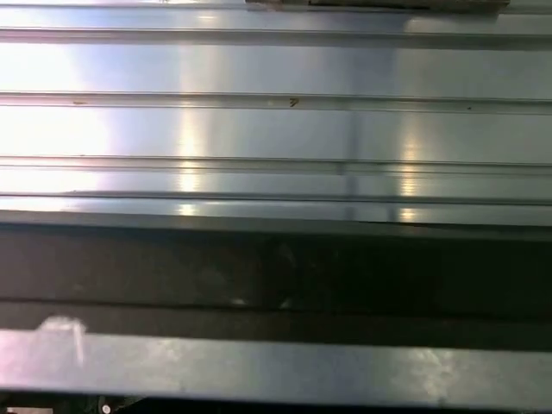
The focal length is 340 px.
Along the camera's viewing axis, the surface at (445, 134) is 8.6 inches out.
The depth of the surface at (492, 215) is 8.7 inches.
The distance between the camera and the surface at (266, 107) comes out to 8.6 inches.
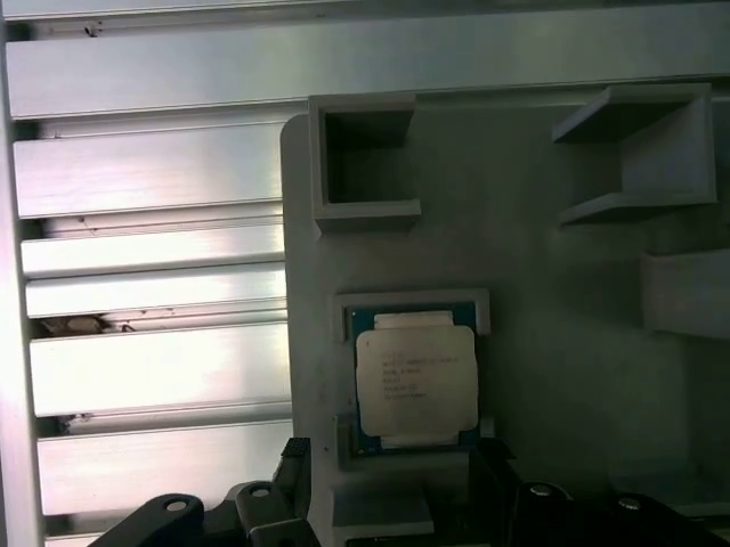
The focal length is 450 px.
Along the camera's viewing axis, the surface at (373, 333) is 6.4 inches out.
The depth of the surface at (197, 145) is 7.1 inches.
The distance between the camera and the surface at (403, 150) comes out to 6.9 inches.
